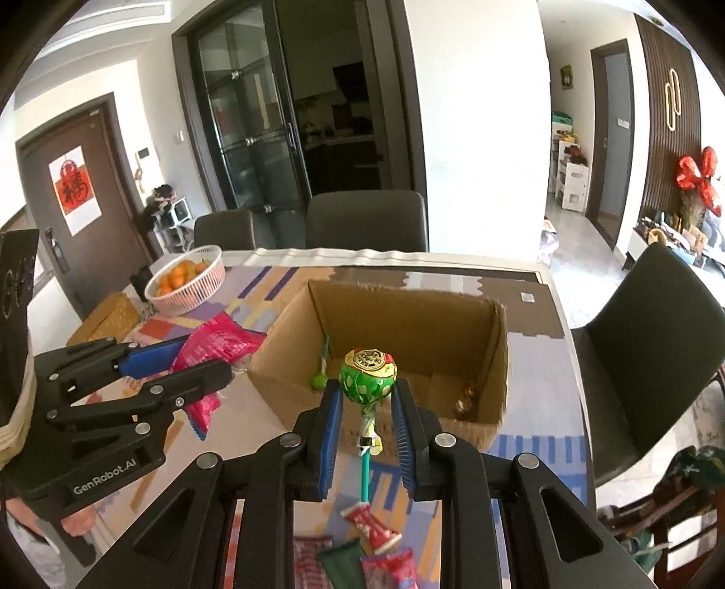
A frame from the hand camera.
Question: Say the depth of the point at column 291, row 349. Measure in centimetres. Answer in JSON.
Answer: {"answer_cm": 31.5}

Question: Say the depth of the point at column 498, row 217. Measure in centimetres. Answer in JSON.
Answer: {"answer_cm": 118.9}

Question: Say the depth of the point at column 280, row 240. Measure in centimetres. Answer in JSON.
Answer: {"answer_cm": 192.6}

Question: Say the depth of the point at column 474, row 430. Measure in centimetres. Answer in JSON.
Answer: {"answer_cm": 17.0}

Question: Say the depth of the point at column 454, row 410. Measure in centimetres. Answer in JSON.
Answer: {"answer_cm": 31.8}

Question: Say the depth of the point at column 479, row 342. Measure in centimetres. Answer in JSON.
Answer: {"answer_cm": 29.9}

